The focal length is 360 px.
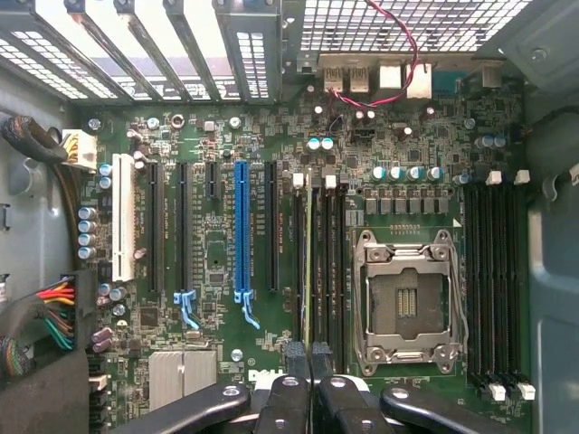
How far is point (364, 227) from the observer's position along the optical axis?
25.6 cm

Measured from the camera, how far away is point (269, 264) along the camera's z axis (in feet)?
0.82

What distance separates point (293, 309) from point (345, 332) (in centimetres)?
4.0

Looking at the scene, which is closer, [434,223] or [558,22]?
[558,22]

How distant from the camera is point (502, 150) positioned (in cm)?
26.0

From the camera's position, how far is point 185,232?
0.805 ft

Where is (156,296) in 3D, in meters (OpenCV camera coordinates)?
(-0.094, 0.053, 0.251)

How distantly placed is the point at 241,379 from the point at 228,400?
18.3 centimetres

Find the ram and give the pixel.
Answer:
(308, 261)

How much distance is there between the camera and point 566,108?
8.65 inches

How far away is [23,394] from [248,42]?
0.659 ft

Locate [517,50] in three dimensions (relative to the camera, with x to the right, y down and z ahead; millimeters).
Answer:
(132, -99, 203)

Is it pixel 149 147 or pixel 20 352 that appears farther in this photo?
pixel 149 147

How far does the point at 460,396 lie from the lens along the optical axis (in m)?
0.25

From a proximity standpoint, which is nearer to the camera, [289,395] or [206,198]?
[289,395]

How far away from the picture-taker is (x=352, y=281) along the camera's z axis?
253mm

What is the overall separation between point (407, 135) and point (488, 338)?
156mm

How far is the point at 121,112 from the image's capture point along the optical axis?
0.25 m
